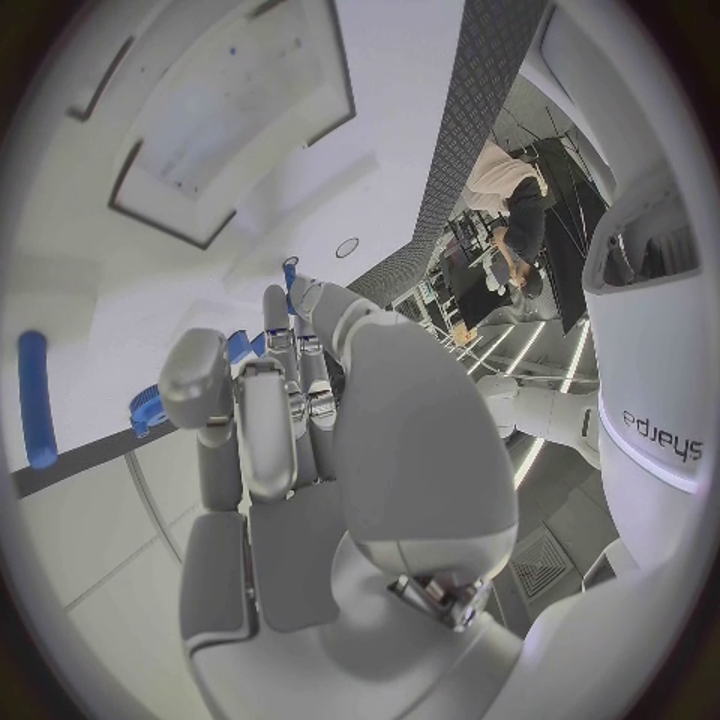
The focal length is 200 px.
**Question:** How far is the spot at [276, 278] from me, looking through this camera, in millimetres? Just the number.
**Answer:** 141

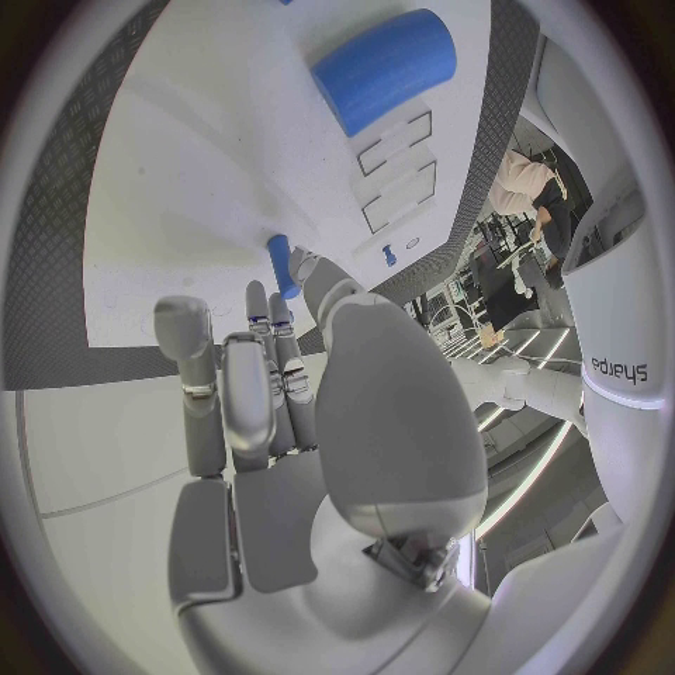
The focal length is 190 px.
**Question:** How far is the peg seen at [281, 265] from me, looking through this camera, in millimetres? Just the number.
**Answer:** 130

